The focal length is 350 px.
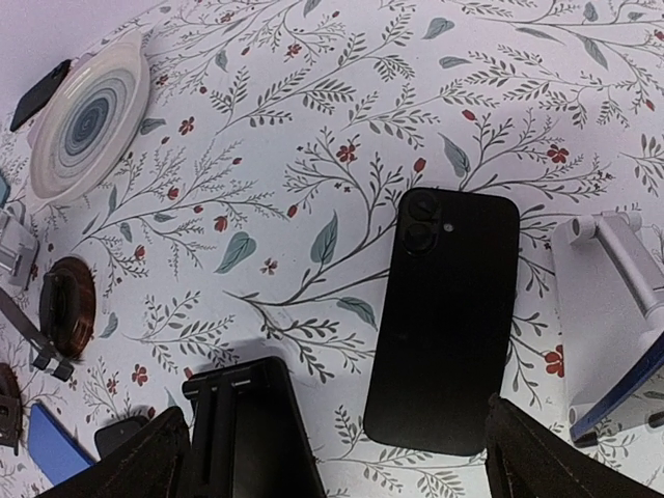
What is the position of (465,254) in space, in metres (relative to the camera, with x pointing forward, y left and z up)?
(0.183, -0.072, -0.004)

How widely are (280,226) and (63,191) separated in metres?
0.247

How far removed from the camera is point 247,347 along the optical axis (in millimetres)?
208

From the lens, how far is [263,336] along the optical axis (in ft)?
0.682

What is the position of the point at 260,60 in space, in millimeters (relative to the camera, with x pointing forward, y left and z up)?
(263, 60, 155)

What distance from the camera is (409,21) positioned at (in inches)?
9.38

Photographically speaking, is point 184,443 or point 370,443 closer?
point 184,443

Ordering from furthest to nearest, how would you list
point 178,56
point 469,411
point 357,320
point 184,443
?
point 178,56 > point 357,320 > point 469,411 > point 184,443

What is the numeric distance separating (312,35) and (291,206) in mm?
153

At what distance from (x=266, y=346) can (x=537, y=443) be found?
6.58 inches

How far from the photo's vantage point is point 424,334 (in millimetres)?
180

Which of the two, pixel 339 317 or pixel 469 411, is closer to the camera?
pixel 469 411

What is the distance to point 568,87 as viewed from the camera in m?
0.196

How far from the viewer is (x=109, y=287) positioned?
24.8 cm

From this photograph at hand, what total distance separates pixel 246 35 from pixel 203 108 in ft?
0.273

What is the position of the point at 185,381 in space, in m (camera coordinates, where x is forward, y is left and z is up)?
(0.193, 0.091, -0.082)

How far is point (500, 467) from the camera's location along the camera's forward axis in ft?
0.267

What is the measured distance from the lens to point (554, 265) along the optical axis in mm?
174

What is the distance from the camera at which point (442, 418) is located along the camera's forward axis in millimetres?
168

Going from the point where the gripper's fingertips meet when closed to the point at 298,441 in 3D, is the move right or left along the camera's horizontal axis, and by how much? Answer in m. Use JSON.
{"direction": "left", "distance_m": 0.021}

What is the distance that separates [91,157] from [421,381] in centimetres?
33.7

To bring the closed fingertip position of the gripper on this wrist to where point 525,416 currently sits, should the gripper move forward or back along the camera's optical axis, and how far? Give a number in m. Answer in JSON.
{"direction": "back", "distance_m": 0.017}

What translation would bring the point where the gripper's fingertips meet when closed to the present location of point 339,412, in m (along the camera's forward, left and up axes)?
(0.093, -0.002, -0.042)

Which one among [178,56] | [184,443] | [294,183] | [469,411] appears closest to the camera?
[184,443]

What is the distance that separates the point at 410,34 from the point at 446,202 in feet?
0.475

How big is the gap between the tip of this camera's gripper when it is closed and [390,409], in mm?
94
